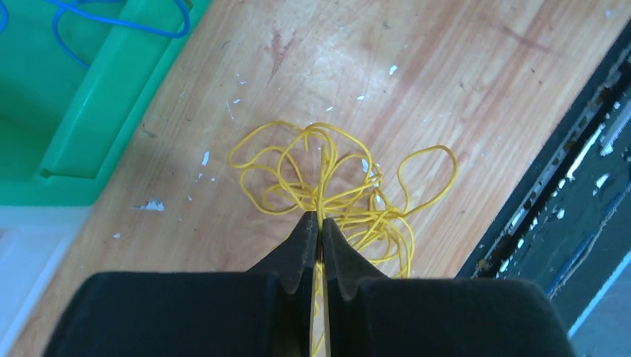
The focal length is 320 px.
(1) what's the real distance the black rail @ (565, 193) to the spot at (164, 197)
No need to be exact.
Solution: 0.30 meters.
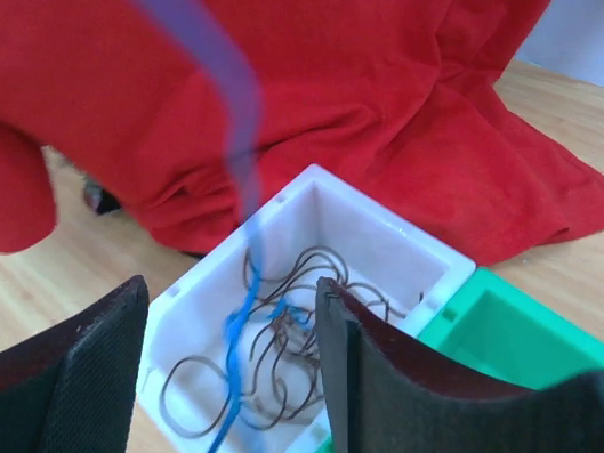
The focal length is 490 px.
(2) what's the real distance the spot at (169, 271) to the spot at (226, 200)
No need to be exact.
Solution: 0.08 meters.
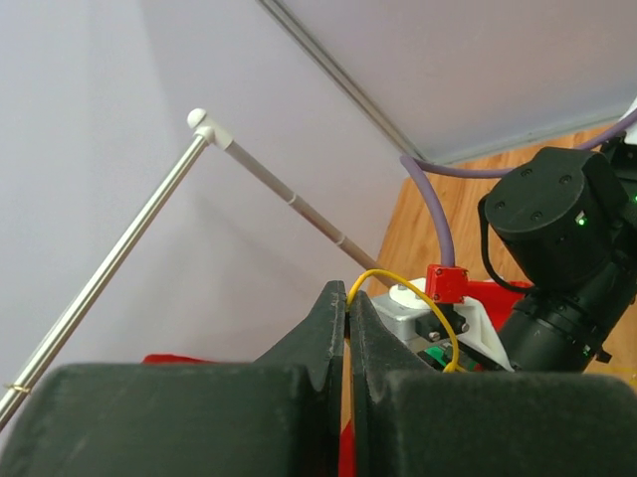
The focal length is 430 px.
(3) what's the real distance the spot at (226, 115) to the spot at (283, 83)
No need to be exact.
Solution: 0.17 meters.
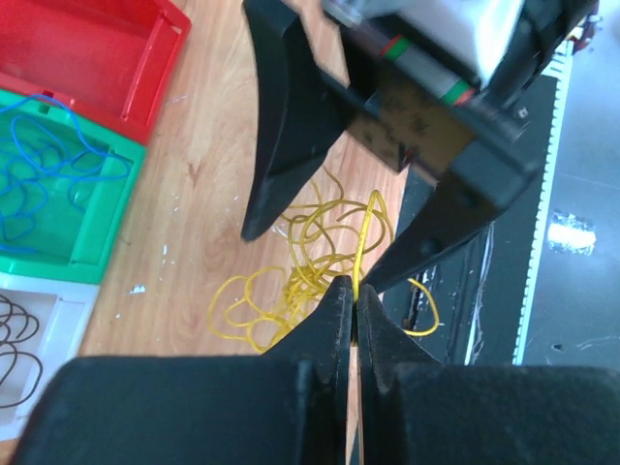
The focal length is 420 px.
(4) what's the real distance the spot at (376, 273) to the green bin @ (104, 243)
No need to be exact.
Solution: 0.27 meters.
